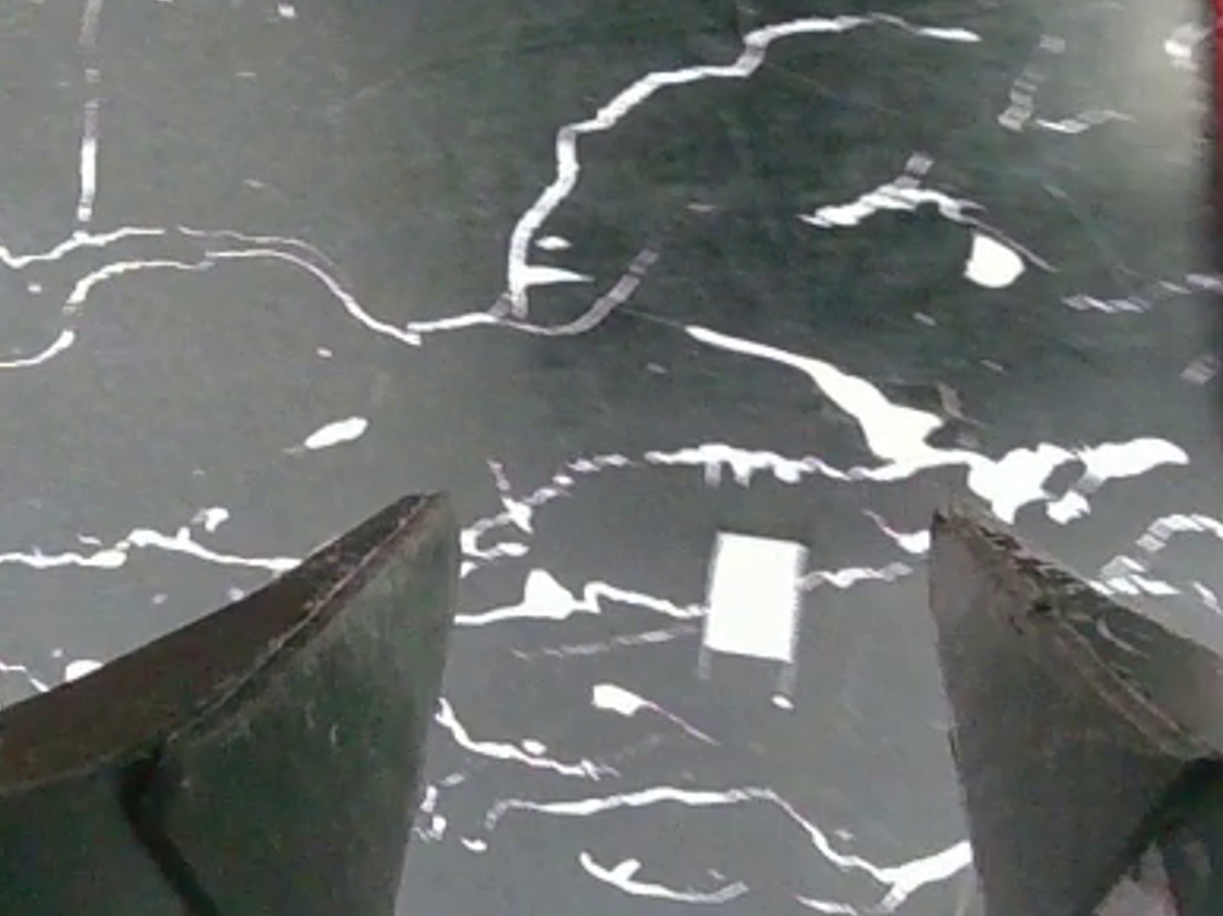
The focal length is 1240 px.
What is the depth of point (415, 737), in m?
0.134
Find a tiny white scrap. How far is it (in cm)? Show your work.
Position in the image: (756, 570)
Endpoints: (708, 592), (799, 602)
Size in the image = √((799 - 708)² + (602 - 592)²) = 92 px
True size ≈ 1.3 cm
Distance = focal length × true size / size in the image = 1240 × 1.3 / 92 = 17.5 cm
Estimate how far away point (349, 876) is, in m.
0.108
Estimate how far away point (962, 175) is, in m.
0.148
